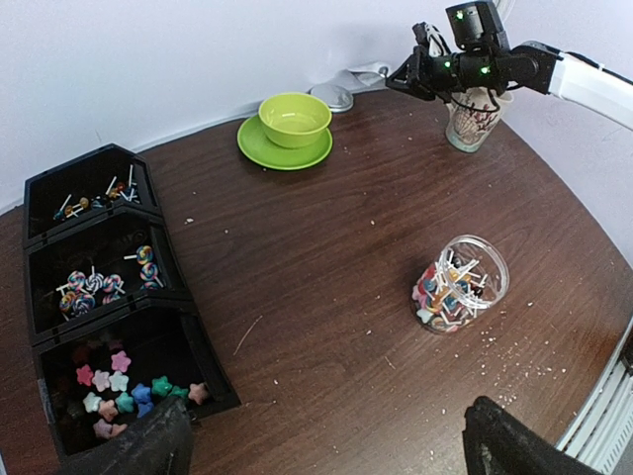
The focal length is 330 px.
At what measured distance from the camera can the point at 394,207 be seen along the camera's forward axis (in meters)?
0.488

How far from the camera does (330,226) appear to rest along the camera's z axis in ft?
1.483

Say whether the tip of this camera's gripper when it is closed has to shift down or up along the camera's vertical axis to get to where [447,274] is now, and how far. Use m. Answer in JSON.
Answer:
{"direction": "up", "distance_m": 0.024}

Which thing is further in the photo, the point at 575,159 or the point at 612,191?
the point at 575,159

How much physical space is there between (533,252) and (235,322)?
0.477 metres

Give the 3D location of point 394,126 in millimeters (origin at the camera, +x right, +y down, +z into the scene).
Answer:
(133, -233, 601)

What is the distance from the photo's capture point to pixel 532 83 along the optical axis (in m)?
0.336

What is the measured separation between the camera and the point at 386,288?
413mm

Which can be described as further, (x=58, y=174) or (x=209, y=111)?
(x=209, y=111)

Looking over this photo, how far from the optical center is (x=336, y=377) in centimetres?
34.6

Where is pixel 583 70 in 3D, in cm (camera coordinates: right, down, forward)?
(31.6, -21.7, 28.3)

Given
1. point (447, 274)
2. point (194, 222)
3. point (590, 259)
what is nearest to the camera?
point (447, 274)

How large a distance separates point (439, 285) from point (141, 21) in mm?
518

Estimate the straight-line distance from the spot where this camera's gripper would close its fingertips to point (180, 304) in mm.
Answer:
267

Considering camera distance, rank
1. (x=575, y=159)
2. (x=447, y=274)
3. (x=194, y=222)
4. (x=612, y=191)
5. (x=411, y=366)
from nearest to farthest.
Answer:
(x=447, y=274), (x=411, y=366), (x=194, y=222), (x=612, y=191), (x=575, y=159)

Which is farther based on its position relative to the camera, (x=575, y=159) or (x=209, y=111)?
(x=575, y=159)

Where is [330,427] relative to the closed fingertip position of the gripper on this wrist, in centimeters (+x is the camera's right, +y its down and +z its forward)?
(0.5, 13.6, 22.2)

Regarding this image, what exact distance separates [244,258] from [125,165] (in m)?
0.224

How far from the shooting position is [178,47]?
40.3cm

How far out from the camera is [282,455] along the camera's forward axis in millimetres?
293

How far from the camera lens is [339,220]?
0.459 meters

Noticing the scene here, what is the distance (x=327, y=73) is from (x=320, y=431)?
607mm

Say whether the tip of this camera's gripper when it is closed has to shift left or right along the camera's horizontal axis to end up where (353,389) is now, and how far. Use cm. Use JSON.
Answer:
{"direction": "right", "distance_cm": 3.0}

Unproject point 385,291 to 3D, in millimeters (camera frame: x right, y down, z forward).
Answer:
(76, 55, 411)

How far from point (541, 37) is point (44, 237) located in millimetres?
1001

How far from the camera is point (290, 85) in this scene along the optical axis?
0.578 meters

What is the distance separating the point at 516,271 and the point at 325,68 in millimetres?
503
